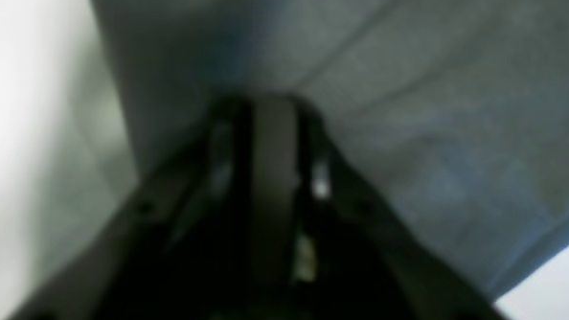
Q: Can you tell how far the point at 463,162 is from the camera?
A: 6.0 in
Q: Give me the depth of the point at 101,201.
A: 4.7 in
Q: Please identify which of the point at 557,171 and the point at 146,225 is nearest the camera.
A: the point at 146,225
